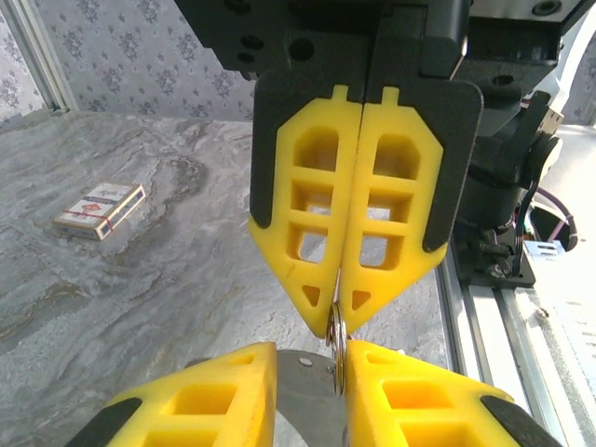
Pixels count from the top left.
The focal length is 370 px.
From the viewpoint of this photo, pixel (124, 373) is 11.1 inches away.
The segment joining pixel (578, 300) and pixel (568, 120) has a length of 17.8 inches.
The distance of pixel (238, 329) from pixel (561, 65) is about 13.4 inches.
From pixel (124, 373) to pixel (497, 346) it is 11.8 inches.
